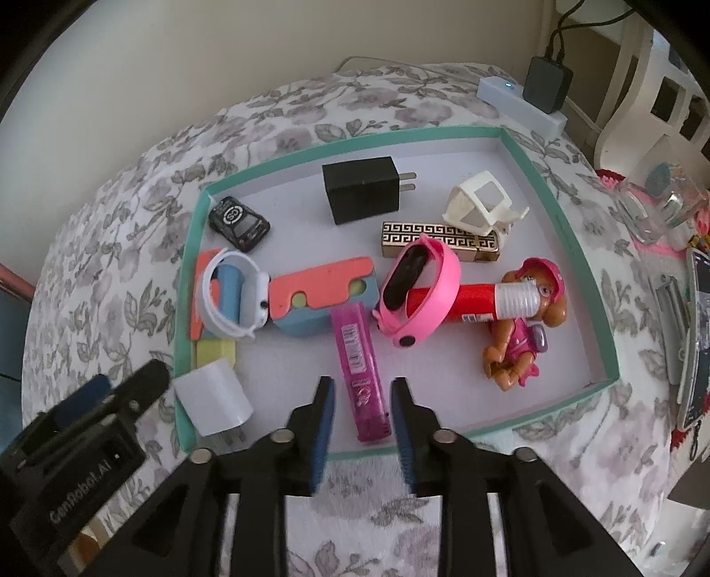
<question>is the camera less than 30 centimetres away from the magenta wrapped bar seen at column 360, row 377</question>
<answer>Yes.</answer>
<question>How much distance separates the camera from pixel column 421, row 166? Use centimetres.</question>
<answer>21.5</answer>
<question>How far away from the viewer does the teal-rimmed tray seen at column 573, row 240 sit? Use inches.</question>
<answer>5.8</answer>
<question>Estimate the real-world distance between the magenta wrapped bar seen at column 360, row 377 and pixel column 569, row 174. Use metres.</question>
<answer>0.292</answer>
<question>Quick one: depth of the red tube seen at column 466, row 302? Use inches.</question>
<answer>5.4</answer>
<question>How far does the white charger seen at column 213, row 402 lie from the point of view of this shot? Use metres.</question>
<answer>0.143</answer>
